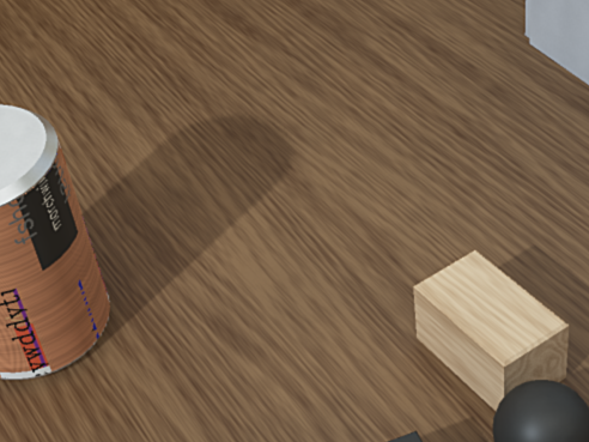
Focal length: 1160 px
- i need the depth for the block at (x=489, y=328)
Use millimeters. Format: JSON
- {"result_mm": 485}
- How far is the surface at (x=535, y=429) located from the surface at (x=564, y=377)? Use millimeters. Format: JSON
- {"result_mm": 65}
- Camera distance of the can at (x=2, y=240)? Use millimeters. Format: JSON
- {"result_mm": 482}
- What's the straight distance from the block at (x=489, y=328) over to the can at (x=2, y=240)? Use millimeters. Format: JSON
- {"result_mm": 205}
- What is the depth value of the ball at (x=544, y=430)? Use millimeters. Format: JSON
- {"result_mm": 445}
- Depth to the surface at (x=34, y=235), please. Use millimeters. Format: JSON
- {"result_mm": 490}
- whats closer to the camera the surface at (x=448, y=229) or the surface at (x=535, y=429)
Format: JSON
- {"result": "surface at (x=535, y=429)"}
- Depth of the surface at (x=178, y=13) from the viewer? Use millimeters. Format: JSON
- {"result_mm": 763}
